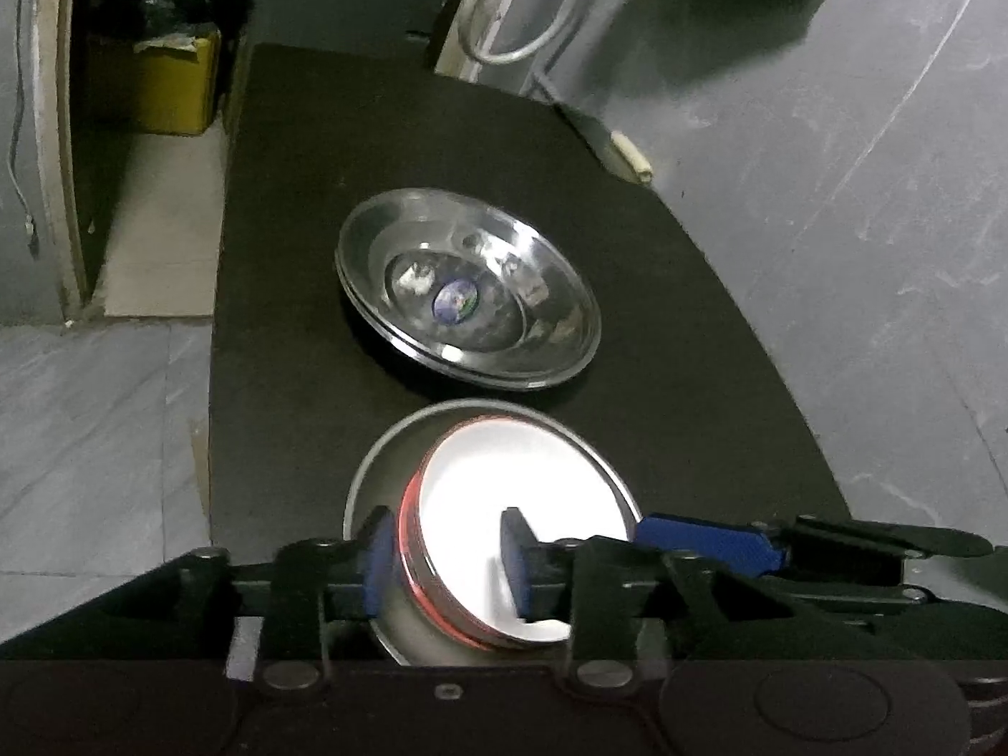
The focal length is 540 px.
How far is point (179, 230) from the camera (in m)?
1.288
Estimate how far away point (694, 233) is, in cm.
55.0
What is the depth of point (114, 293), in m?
1.101
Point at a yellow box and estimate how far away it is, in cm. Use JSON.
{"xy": [162, 90], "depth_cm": 135.0}
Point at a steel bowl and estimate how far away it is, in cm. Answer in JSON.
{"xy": [456, 280], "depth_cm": 33.0}
